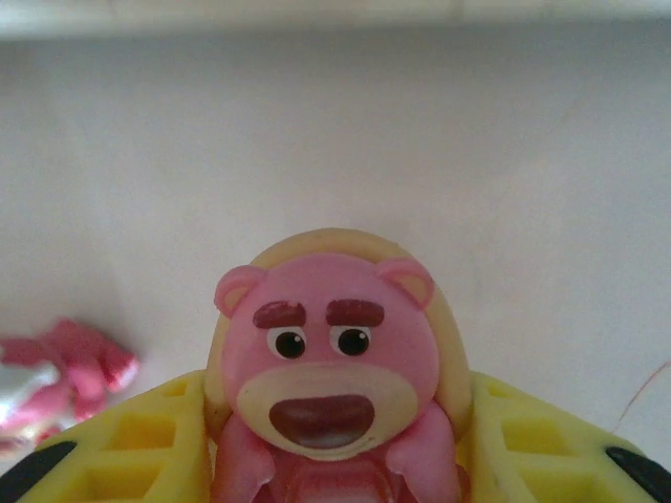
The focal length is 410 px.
Tell me the distance between the camera and the point at (73,224). Report lengths in cm. -> About 16.4 centimeters
How long would a straight line from the point at (572,36) to the point at (73,224) be in cm? -> About 20.2 centimeters
What's the depth of the point at (52,85) in this frame in cm? -> About 16.3 centimeters
Can you tell how far the point at (232,252) is from the camera in cm? -> About 15.9 centimeters
Say how far the point at (52,85) is from the point at (232,252). Report lengths in cm. -> About 9.9 centimeters
How far back from the lens is the point at (138,320) in cm? -> About 16.3 centimeters
How far back from the lens is the point at (161,111) in cm? -> About 16.0 centimeters
